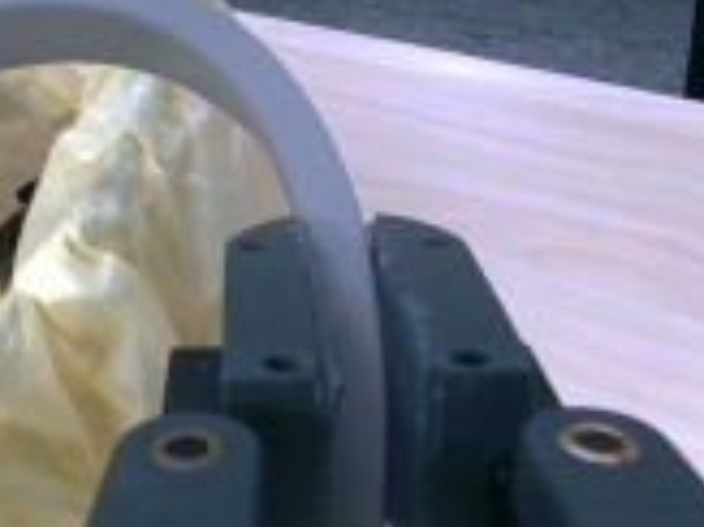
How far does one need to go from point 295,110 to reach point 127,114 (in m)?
0.088

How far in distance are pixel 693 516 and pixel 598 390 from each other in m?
0.363

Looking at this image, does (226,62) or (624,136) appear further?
(624,136)

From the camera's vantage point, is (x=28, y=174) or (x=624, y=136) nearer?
(x=28, y=174)

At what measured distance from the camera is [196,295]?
0.219m

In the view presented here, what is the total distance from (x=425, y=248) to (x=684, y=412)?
33.1 cm

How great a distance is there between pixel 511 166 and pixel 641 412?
5.79 inches

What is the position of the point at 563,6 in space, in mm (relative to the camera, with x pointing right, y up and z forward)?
(316, 389, 1446)

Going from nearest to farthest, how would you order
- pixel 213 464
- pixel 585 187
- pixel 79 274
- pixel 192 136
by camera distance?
pixel 213 464
pixel 79 274
pixel 192 136
pixel 585 187

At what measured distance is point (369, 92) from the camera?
0.549 metres

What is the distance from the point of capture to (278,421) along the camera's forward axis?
7.8cm

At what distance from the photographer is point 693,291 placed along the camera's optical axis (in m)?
0.431

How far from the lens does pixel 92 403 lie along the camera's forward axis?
7.61 inches

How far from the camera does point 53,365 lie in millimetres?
186

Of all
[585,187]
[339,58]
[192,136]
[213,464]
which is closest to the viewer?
[213,464]

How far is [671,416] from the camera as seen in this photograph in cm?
40.2

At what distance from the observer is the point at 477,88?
530 mm

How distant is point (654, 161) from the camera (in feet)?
1.549

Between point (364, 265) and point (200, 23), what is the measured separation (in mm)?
71

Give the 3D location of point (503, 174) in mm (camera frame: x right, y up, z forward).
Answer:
(76, 46, 492)

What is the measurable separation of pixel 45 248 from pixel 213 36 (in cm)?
6.5

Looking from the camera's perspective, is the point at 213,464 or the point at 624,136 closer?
the point at 213,464

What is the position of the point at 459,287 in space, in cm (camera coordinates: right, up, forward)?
(1.0, -0.2, 9.3)
